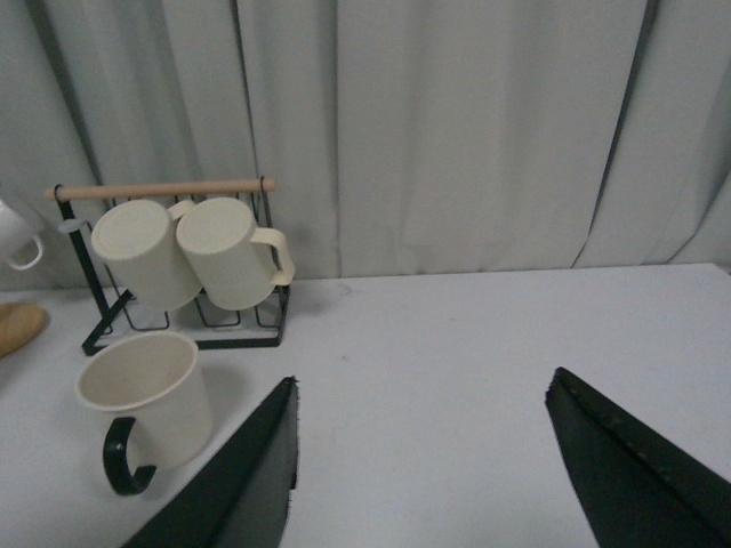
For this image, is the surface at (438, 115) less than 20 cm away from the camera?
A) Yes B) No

B)

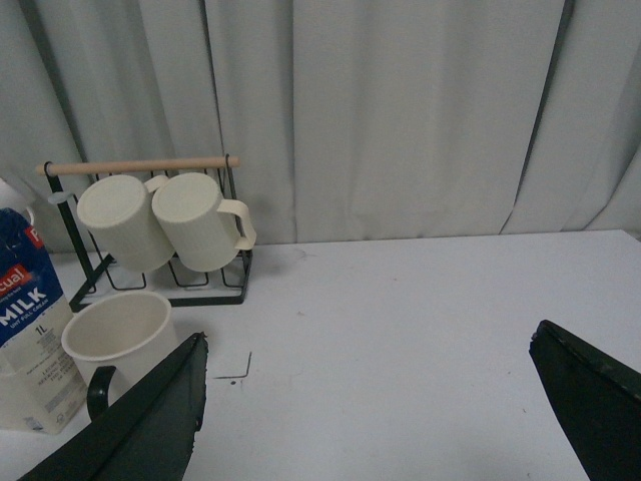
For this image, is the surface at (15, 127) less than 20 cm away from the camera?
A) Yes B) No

B)

